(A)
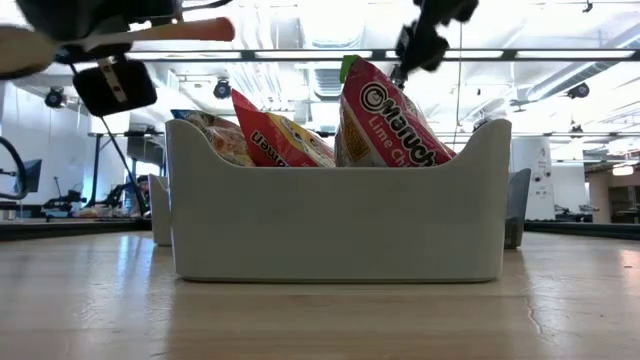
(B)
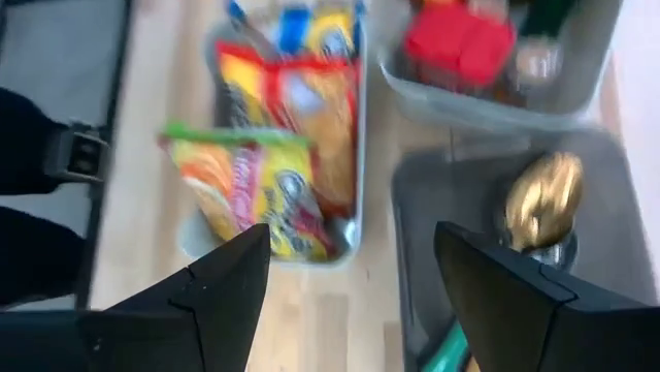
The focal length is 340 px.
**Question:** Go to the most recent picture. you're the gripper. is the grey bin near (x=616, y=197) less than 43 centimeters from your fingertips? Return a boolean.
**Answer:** true

